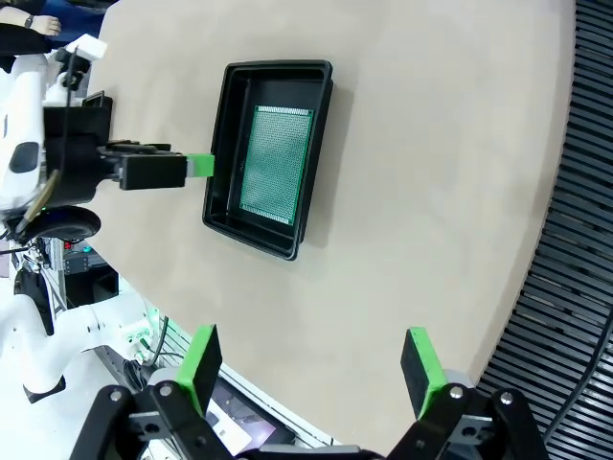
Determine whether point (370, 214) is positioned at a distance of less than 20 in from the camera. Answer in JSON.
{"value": true}

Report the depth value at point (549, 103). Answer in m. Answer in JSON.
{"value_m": 0.201}

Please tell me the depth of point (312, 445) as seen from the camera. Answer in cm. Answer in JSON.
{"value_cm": 56.0}

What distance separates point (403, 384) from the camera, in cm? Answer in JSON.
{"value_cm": 30.2}

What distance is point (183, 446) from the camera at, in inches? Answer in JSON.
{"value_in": 2.8}

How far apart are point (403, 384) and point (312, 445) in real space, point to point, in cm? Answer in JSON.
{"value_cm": 36.4}

